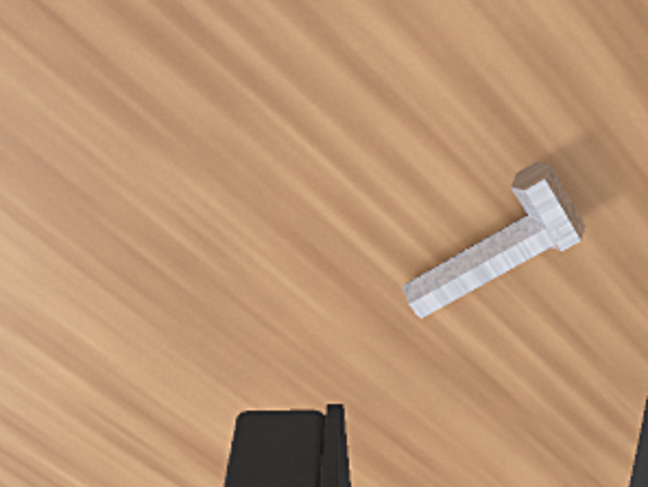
<question>Checking: how far is the hex key at (x=505, y=245) from the point at (x=129, y=343)?</question>
<answer>9.3 cm</answer>
<question>Checking: how far is the point at (x=450, y=79) from the point at (x=415, y=372)?</question>
<answer>7.8 cm</answer>
<question>Checking: how far is the point at (x=33, y=188) from the point at (x=441, y=151)?</question>
<answer>9.0 cm</answer>
<question>distance from camera to the hex key at (x=505, y=245)?</question>
<answer>19.9 cm</answer>
<question>Can you tell how far the point at (x=33, y=188) is from the camera?</question>
<answer>19.7 cm</answer>
<question>In this photo, does the point at (x=441, y=151) lie less than 12 cm from the point the shot was taken from? Reply YES or NO.</question>
<answer>NO</answer>
<question>Depth of the point at (x=129, y=343) from the viewer?</question>
<answer>22.0 cm</answer>
